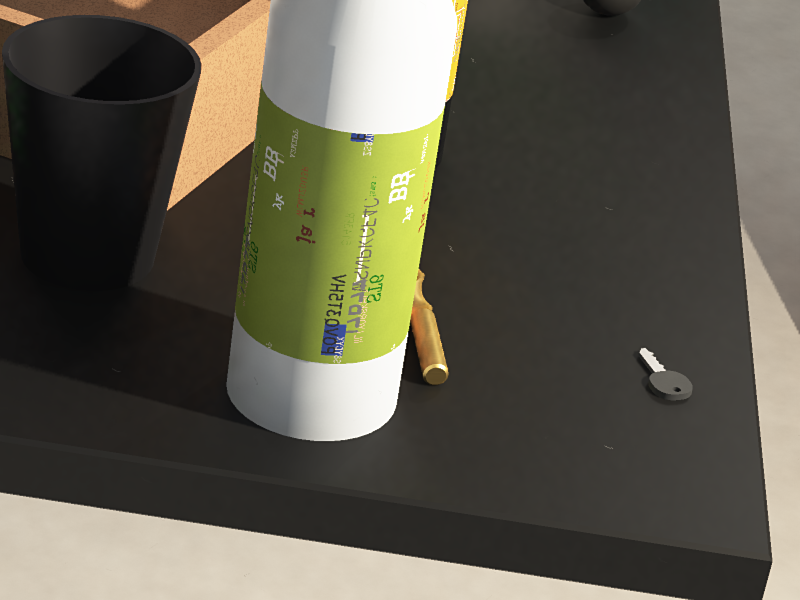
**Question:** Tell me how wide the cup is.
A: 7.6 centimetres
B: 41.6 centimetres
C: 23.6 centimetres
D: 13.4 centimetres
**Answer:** A: 7.6 centimetres

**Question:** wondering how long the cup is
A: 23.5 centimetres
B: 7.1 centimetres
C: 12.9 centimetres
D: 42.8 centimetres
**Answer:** C: 12.9 centimetres

